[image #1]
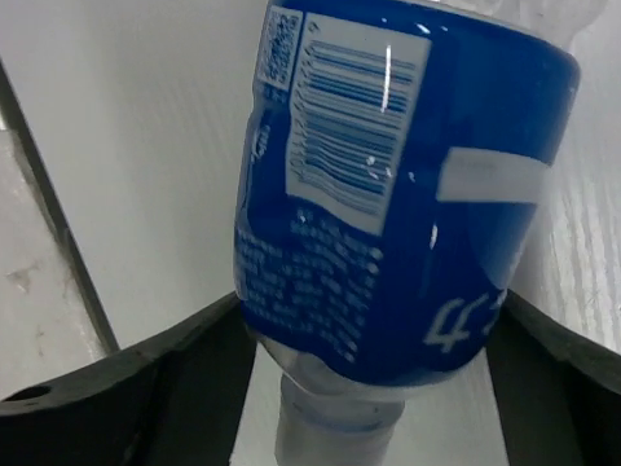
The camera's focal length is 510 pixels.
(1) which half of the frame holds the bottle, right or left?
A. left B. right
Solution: B
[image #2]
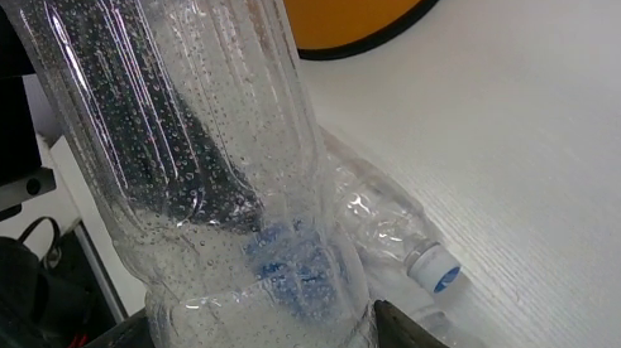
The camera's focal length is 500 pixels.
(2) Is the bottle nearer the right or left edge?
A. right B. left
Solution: B
